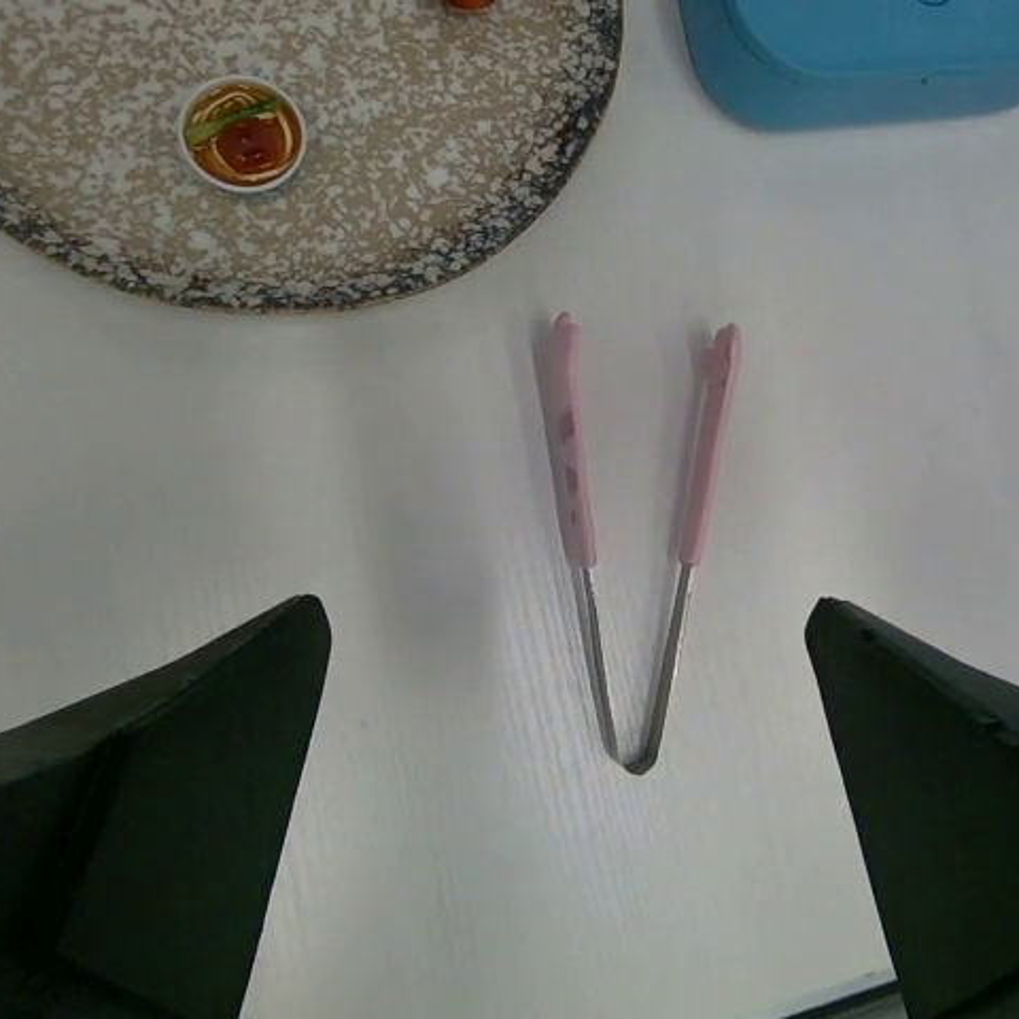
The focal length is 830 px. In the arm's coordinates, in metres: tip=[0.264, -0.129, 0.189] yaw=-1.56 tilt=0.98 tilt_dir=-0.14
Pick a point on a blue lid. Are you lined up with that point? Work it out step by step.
Blue lid: pixel (805, 37)
Spot straight below the gripper: (472, 607)
Gap right in the image ≈ 0.115 m
Gap up in the image ≈ 0.222 m
Image right, in the arm's axes = (cos(yaw), sin(yaw)) = (cos(-1.56), sin(-1.56)) = (0.011, -1.000)
Image up, in the arm's axes = (-sin(yaw), cos(yaw)) = (1.000, 0.011)
Move = gap right * image right + gap up * image up = 0.115 * (0.011, -1.000) + 0.222 * (1.000, 0.011) = (0.223, -0.113) m
Target = tip + move = (0.264, -0.129) + (0.223, -0.113) = (0.487, -0.242) m
Length of the move = sqrt(0.223^2 + (-0.113)^2) = 0.250 m
Lined up (within 0.02 m)? 0.250 >= 0.02, so no
